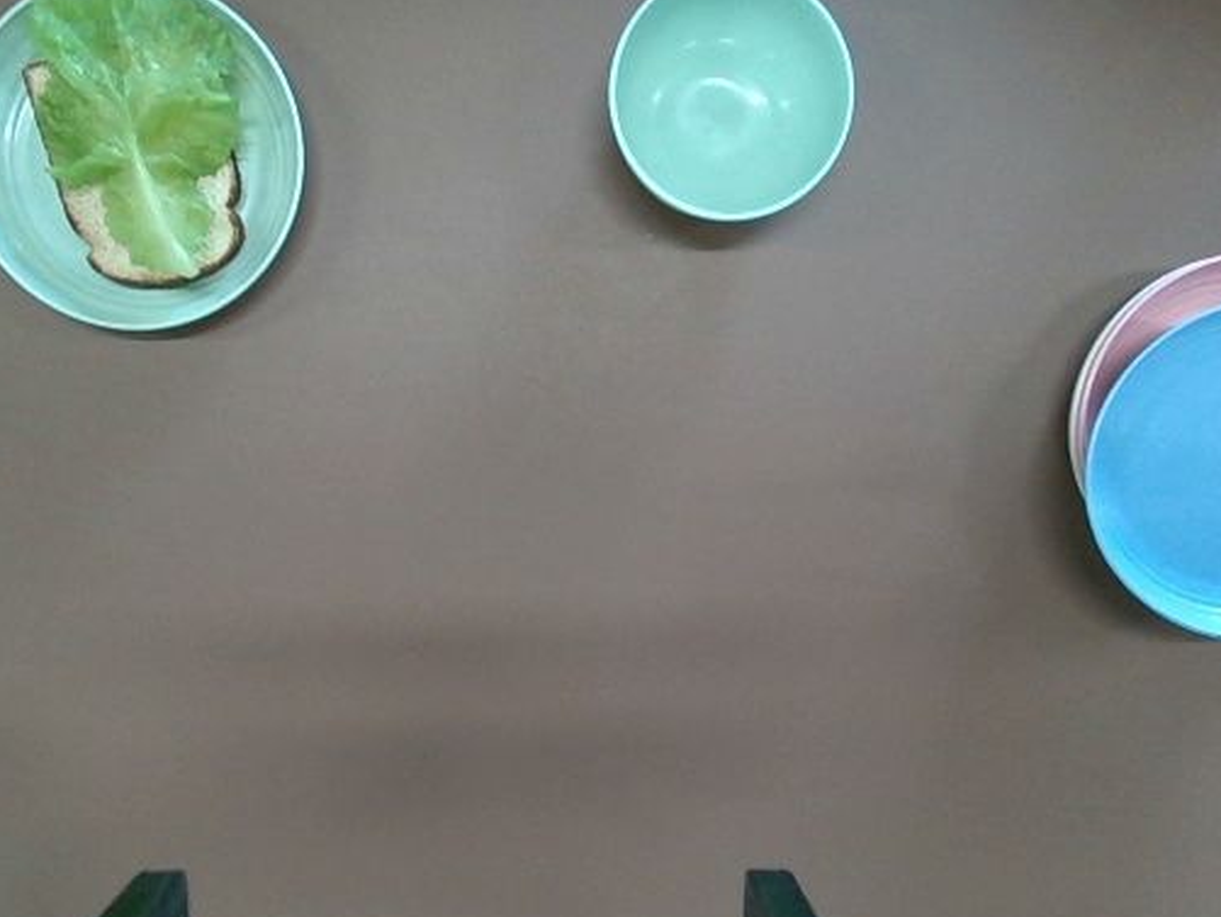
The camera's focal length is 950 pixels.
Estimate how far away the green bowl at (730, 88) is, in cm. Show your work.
Actual span ≈ 13.8 cm
Opposite edges: (609, 93), (854, 93)
Span in the image = 854 − 609 = 245 px
Depth = focal length × actual span / span in the image = 950 × 13.8 / 245 = 53.5 cm
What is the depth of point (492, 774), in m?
0.612
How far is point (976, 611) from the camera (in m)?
0.605
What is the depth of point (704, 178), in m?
0.557
